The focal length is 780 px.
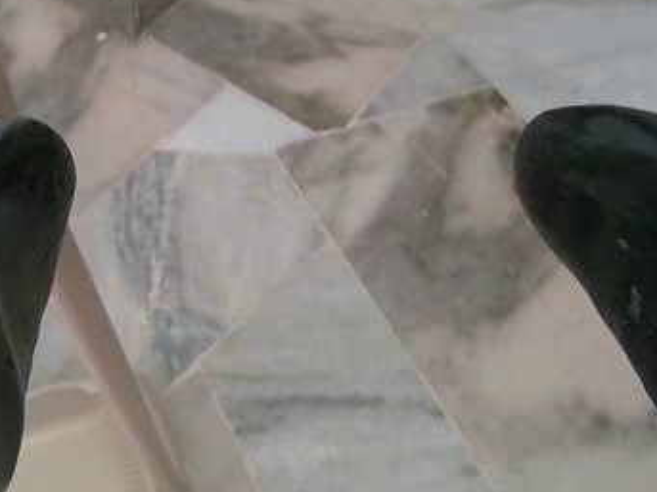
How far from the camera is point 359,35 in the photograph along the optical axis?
3.477 feet

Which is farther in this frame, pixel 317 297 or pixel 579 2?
pixel 579 2

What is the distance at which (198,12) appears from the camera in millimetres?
1051

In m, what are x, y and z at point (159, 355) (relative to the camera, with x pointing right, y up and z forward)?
(-0.177, -0.113, 0.805)

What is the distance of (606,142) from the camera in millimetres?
89

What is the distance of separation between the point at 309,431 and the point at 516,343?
0.811 feet

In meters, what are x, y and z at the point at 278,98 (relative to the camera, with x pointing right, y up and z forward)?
(-0.065, 0.191, 0.989)

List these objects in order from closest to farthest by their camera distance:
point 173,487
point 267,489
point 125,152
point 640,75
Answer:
1. point 173,487
2. point 267,489
3. point 125,152
4. point 640,75

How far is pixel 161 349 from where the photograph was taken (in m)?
0.81

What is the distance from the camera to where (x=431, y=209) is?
0.94 meters

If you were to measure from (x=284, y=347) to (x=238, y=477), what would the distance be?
140 mm

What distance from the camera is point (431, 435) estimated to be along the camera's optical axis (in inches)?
31.85

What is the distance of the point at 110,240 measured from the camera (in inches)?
33.87

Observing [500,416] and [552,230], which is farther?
[500,416]

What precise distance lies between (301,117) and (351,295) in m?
0.25

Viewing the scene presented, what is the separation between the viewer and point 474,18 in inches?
43.40

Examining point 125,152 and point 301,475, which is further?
point 125,152

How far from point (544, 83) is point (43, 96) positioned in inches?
26.18

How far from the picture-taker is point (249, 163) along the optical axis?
0.93 m

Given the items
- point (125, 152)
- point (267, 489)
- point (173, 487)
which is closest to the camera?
point (173, 487)

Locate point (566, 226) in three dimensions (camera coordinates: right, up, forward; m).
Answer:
(0.029, 0.003, 0.098)

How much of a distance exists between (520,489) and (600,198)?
76.3 cm

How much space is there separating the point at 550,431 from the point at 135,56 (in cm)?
67.2
